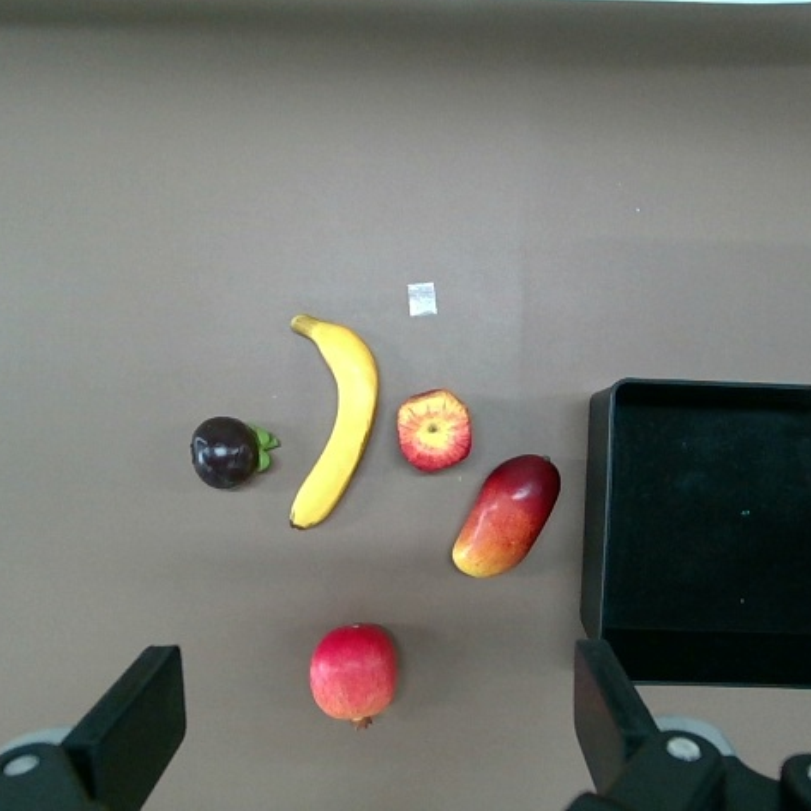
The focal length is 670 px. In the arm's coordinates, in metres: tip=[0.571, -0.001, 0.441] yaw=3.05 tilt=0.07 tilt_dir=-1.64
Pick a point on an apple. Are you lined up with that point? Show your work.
Apple: at (432, 417)
Going straight down, the gripper lands at: (415, 469)
Gap right in the picture: about 0.016 m
Gap up in the picture: about 0.045 m
Picture right, in the arm's axes = (cos(yaw), sin(yaw)) = (cos(3.05), sin(3.05)) = (-0.996, 0.091)
Picture up, in the arm's axes = (-sin(yaw), cos(yaw)) = (-0.091, -0.996)
Move = gap right * picture right + gap up * picture up = 0.016 * (-0.996, 0.091) + 0.045 * (-0.091, -0.996) = (-0.020, -0.043) m
Target = tip + move = (0.571, -0.001) + (-0.020, -0.043) = (0.551, -0.044) m
Distance to move = sqrt((-0.020)^2 + (-0.043)^2) = 0.047 m
Lined up (within 0.02 m)? 0.047 >= 0.02, so no
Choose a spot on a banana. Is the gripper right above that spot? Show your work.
Banana: at (345, 352)
Going straight down, the gripper lands at: (415, 469)
Gap right in the picture: about -0.060 m
Gap up in the picture: about 0.102 m
Picture right, in the arm's axes = (cos(yaw), sin(yaw)) = (cos(3.05), sin(3.05)) = (-0.996, 0.091)
Picture up, in the arm's axes = (-sin(yaw), cos(yaw)) = (-0.091, -0.996)
Move = gap right * picture right + gap up * picture up = -0.060 * (-0.996, 0.091) + 0.102 * (-0.091, -0.996) = (0.050, -0.107) m
Target = tip + move = (0.571, -0.001) + (0.050, -0.107) = (0.621, -0.108) m
Distance to move = sqrt(0.050^2 + (-0.107)^2) = 0.118 m
Lined up (within 0.02 m)? 0.118 >= 0.02, so no
